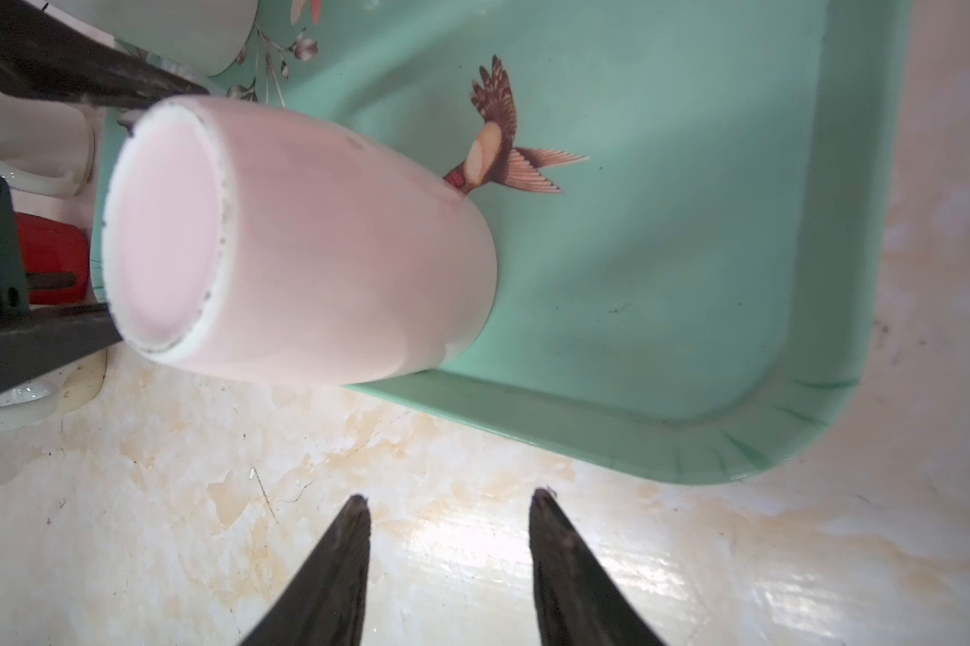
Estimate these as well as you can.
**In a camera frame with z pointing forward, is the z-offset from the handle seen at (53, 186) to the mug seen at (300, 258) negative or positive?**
negative

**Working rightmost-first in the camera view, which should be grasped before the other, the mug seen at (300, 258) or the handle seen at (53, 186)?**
the mug

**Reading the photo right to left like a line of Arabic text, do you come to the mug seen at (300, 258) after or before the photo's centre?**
after

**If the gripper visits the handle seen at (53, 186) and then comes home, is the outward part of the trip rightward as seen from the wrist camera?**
no

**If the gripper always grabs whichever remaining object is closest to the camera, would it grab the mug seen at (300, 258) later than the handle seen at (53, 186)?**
no

